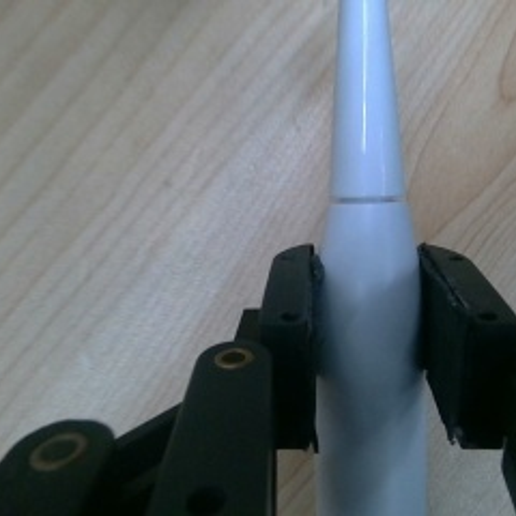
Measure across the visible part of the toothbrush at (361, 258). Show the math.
True size ~ 1.8 cm
Opposite edges: (323, 258), (416, 258)
Size in the image = 416 - 323 = 93 px
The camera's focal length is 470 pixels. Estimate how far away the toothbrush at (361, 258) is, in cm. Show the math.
Distance from the camera = focal length * true size / size in the image = 470 * 1.8 / 93 = 9.1 cm
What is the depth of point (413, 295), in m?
0.09
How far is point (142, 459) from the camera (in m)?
0.07
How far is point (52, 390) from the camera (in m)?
0.13
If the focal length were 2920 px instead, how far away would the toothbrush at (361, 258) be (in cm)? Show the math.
Distance from the camera = focal length * true size / size in the image = 2920 * 1.8 / 93 = 56.5 cm
